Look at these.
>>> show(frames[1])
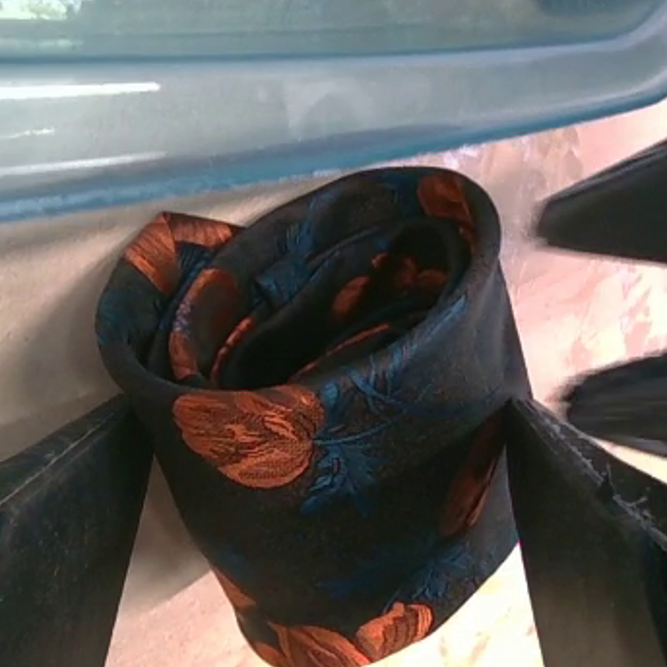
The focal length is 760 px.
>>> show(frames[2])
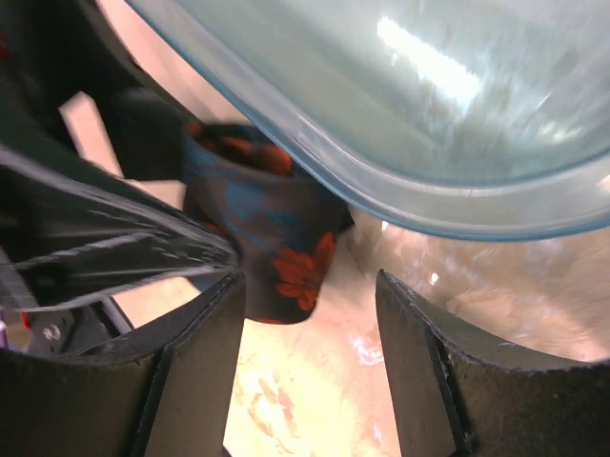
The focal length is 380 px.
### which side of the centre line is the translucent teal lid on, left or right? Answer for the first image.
left

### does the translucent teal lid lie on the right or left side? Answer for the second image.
right

